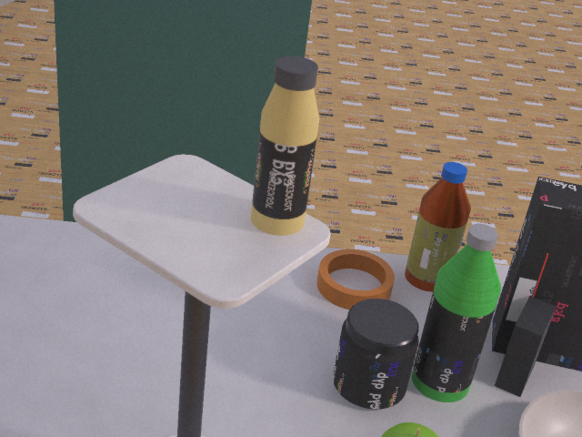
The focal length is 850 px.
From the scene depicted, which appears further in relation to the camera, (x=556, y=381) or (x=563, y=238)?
(x=556, y=381)

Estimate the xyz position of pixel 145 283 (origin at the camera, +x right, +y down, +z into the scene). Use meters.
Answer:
(-0.181, 0.081, 1.057)

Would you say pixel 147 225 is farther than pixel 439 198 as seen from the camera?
No

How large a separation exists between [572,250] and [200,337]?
1.461 ft

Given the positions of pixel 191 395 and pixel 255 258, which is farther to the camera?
pixel 191 395

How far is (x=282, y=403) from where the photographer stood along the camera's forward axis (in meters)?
0.914

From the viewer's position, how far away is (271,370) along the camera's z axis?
0.953m

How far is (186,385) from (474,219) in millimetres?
2260

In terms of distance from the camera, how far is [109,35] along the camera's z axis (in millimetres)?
1958

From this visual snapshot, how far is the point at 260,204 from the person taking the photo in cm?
64.0

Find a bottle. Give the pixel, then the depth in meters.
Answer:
(285, 148), 0.606 meters

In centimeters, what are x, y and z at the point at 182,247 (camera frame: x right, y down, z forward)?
(-8.0, 2.1, 62.3)

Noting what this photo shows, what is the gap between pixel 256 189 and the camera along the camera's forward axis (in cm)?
63.9

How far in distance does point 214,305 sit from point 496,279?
1.297 feet

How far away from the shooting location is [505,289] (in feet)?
3.343

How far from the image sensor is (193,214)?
65.9cm

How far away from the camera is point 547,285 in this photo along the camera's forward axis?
0.955 meters

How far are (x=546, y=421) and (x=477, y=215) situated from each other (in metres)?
2.046

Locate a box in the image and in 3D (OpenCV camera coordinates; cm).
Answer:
[525,346], at (25.8, 14.1, 92.6)
